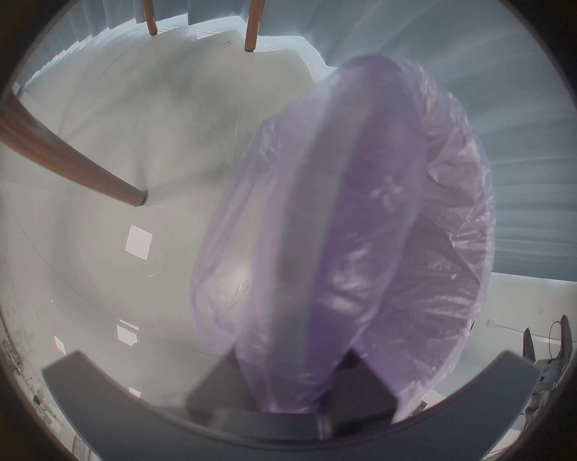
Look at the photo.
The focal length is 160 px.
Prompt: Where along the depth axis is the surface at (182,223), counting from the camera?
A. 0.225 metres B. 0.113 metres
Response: A

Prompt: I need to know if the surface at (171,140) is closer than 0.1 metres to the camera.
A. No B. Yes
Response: A

